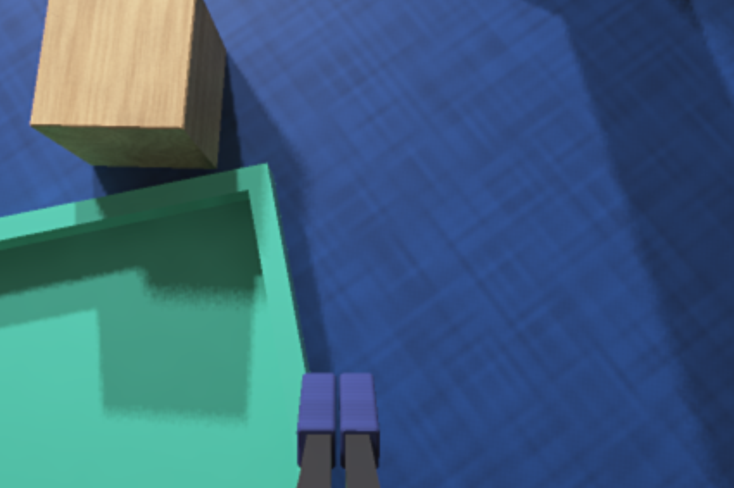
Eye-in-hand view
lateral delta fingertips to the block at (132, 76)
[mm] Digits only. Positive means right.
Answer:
-58
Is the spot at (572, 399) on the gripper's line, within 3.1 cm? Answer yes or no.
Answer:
No
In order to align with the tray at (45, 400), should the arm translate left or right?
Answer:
left
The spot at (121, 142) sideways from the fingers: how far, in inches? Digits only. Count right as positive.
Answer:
-2.5
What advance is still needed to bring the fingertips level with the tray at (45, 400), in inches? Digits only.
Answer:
1.7
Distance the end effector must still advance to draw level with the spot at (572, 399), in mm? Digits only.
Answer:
43
